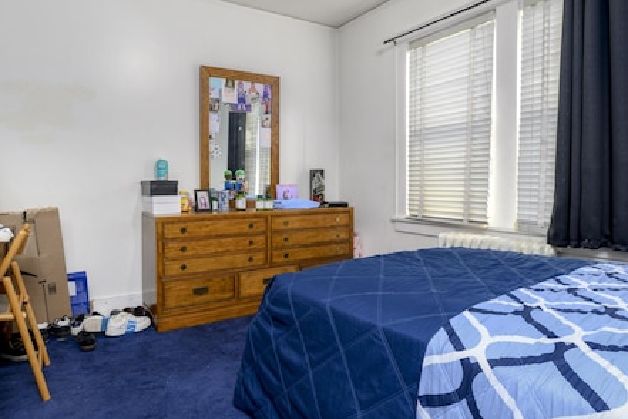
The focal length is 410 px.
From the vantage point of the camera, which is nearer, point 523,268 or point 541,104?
point 523,268

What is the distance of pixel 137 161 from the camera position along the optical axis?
3093 mm

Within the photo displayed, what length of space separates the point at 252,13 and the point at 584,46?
2.55 metres

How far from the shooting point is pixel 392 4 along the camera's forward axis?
3475 millimetres

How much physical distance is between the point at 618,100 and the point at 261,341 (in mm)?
2087

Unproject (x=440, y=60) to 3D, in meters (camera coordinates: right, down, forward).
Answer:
(0.96, -1.15, 3.16)

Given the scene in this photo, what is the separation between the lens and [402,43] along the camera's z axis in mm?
3408

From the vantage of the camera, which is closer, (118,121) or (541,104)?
(541,104)

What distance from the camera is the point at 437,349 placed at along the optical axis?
108 cm

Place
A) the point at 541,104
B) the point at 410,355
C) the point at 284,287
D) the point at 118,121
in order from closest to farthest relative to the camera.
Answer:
the point at 410,355
the point at 284,287
the point at 541,104
the point at 118,121

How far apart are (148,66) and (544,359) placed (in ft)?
10.3

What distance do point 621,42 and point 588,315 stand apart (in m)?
1.65

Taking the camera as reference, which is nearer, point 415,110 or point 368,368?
point 368,368

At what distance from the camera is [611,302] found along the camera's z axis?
50.8 inches

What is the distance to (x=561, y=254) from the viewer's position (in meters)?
2.50

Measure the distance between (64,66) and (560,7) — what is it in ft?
10.6

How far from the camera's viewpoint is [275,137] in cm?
369

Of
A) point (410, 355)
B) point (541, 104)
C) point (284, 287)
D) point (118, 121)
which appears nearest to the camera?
point (410, 355)

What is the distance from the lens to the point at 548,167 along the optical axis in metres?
2.52

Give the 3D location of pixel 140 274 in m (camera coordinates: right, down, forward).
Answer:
(-1.37, 0.50, 3.17)

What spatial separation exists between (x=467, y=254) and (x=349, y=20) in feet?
9.06

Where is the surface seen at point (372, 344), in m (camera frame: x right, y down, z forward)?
(0.17, 0.39, 1.25)

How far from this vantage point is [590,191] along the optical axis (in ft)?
7.33
